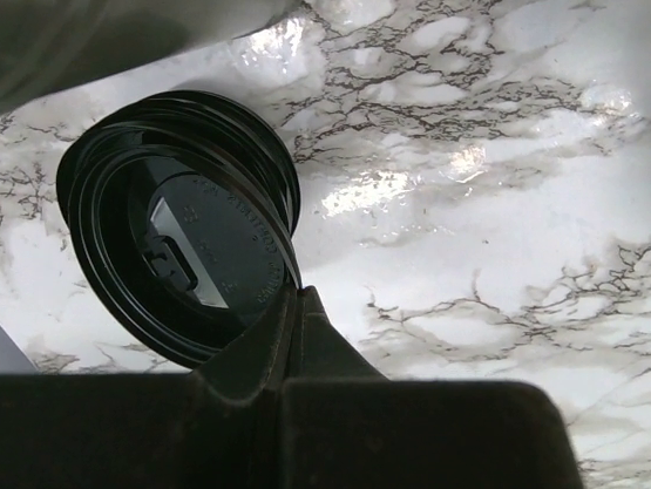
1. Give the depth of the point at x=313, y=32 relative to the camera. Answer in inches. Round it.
~7in
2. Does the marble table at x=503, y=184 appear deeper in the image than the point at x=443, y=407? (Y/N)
Y
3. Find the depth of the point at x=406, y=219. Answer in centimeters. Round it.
~22cm
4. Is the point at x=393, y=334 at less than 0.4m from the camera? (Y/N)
Y
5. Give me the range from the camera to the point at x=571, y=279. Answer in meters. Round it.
~0.22m
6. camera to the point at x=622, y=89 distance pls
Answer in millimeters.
~174mm
